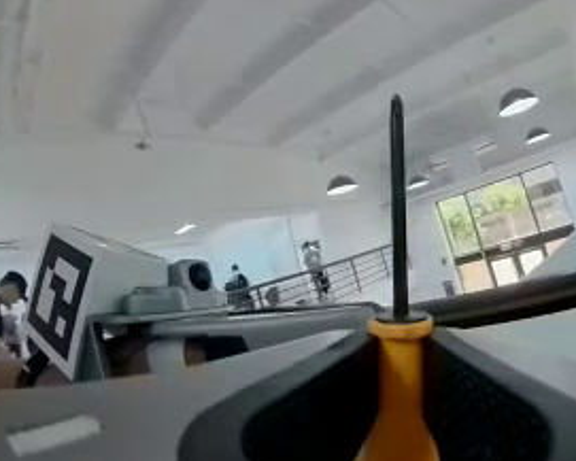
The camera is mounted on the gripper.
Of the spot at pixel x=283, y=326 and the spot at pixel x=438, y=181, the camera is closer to the spot at pixel x=283, y=326.
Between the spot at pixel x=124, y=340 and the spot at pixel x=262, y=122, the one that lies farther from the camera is the spot at pixel x=262, y=122.
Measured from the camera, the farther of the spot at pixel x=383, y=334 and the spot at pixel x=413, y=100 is the spot at pixel x=413, y=100.
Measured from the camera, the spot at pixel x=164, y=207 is 5.32 m away.
